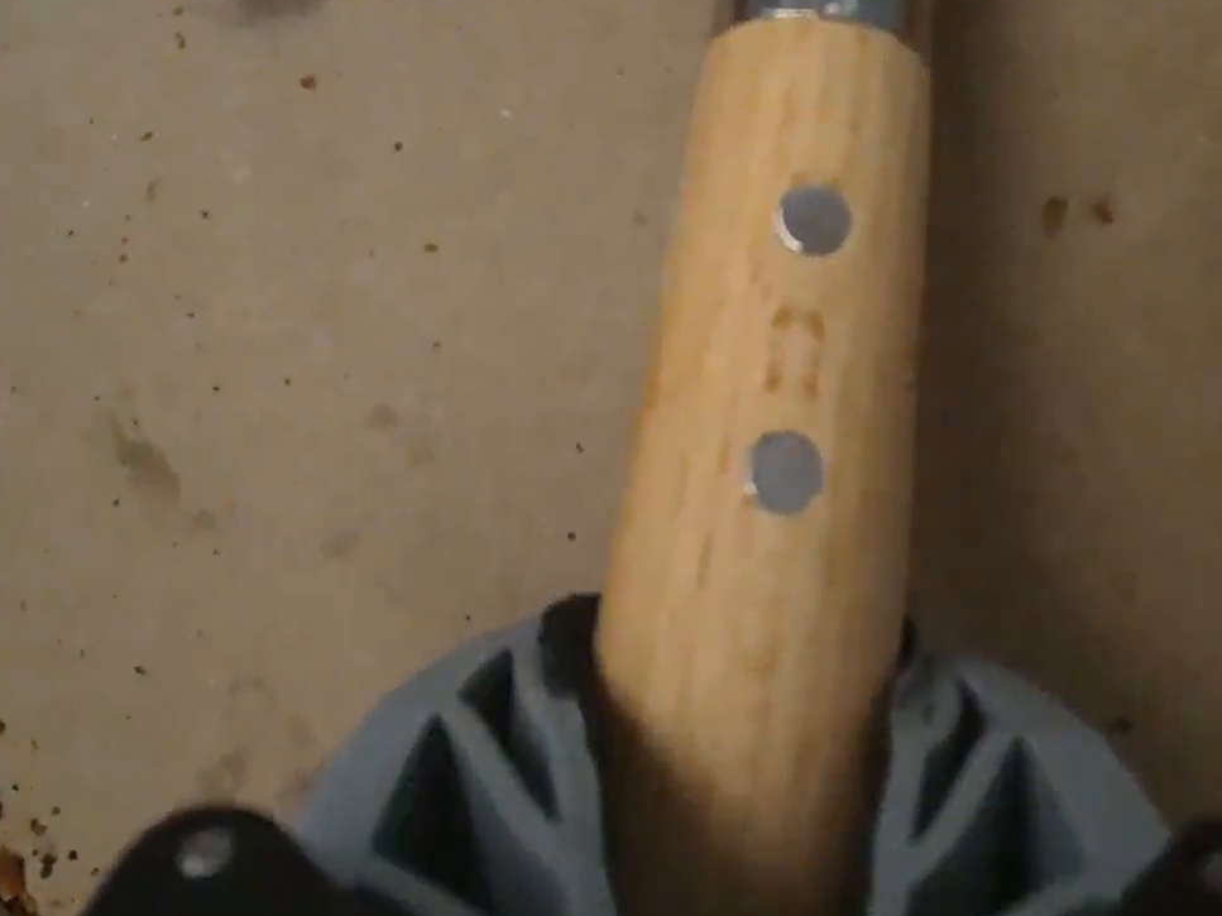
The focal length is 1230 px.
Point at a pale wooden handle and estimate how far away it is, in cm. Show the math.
Position in the image: (755, 623)
Edges: (598, 631), (891, 668)
Span in pixels = √((891 − 598)² + (668 − 631)²) = 295 px
Real span ≈ 2.5 cm
Distance = focal length × real span / span in pixels = 1230 × 2.5 / 295 = 10.4 cm
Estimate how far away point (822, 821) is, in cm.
9.5
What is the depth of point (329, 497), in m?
0.147
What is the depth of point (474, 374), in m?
0.147
